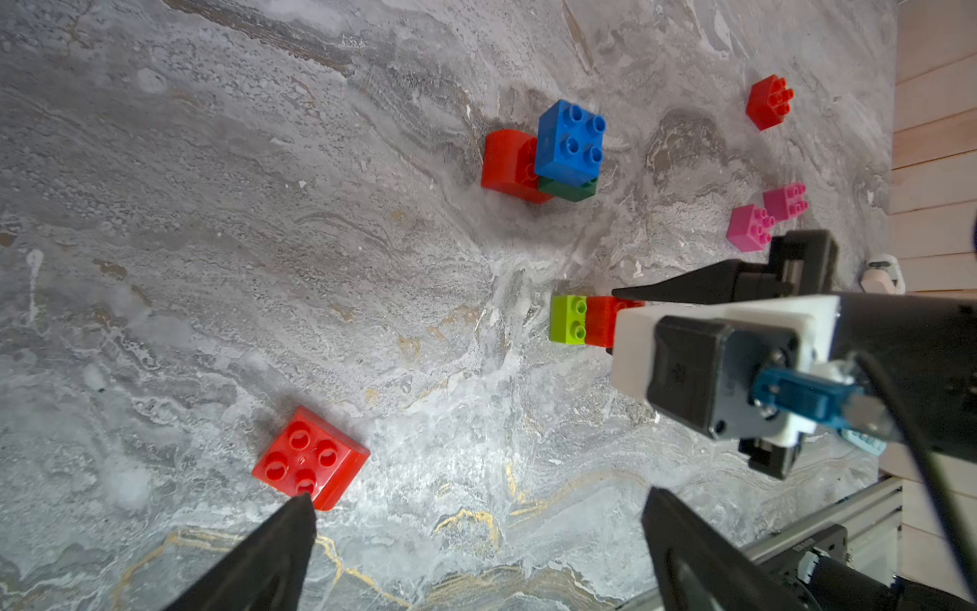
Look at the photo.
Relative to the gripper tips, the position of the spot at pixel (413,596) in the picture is lower.
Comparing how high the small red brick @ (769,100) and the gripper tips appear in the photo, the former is higher.
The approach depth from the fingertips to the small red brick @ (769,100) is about 32 centimetres.
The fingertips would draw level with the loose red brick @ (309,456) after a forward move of 6 centimetres.
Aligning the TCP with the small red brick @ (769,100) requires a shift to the right.
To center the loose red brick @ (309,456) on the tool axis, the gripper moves 8 centimetres left and 5 centimetres down.
